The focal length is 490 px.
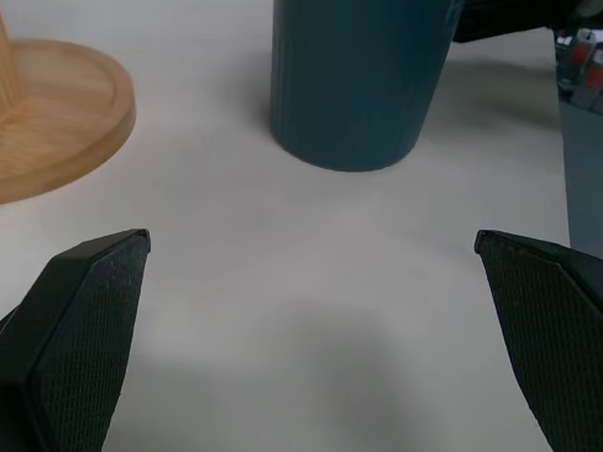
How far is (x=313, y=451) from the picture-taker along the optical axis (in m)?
0.133

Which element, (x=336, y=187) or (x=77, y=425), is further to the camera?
(x=336, y=187)

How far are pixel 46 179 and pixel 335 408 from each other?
14.8 centimetres

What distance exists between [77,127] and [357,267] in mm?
140

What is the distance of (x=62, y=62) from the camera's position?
0.822 ft

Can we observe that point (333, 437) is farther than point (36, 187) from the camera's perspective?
No

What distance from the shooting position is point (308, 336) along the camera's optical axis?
0.519 feet

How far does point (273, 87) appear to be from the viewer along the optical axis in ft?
0.720

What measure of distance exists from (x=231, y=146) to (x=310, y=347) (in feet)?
0.381

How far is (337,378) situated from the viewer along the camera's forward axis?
0.487 ft

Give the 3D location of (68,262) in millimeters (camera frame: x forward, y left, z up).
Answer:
(75, 37, -6)

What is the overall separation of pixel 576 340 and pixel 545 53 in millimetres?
314

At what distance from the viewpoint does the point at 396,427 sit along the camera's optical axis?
0.456 feet

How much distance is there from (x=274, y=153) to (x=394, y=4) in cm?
8.9

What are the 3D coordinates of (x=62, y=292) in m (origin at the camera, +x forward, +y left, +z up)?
(0.068, 0.034, -0.010)

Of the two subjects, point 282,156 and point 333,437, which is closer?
point 333,437

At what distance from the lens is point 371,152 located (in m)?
0.218

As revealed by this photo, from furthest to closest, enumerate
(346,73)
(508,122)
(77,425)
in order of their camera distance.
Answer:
(508,122) > (346,73) > (77,425)

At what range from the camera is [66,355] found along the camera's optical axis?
0.064m

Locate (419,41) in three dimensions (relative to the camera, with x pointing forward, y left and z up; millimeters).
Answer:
(182, -44, 69)

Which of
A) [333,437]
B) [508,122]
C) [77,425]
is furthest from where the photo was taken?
[508,122]

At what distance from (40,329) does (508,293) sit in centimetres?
8.0

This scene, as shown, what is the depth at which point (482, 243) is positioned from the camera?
0.106 meters
